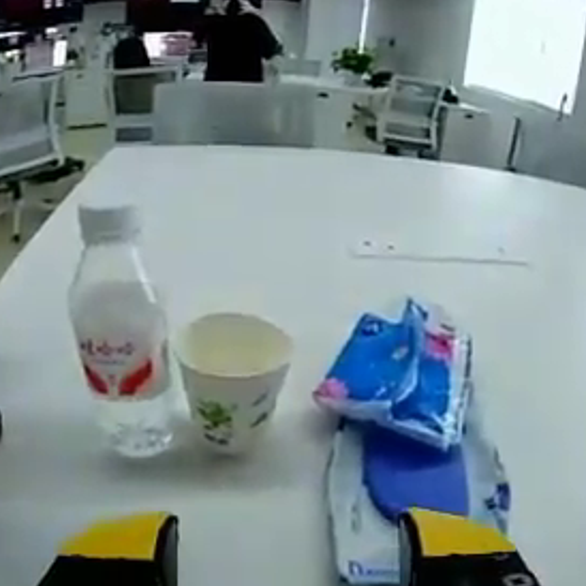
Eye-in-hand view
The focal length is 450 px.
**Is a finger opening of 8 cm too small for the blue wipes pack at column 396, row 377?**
yes

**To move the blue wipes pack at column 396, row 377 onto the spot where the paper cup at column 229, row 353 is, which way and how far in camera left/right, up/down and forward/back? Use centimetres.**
left by 11.8 cm, up by 2.1 cm, back by 4.1 cm

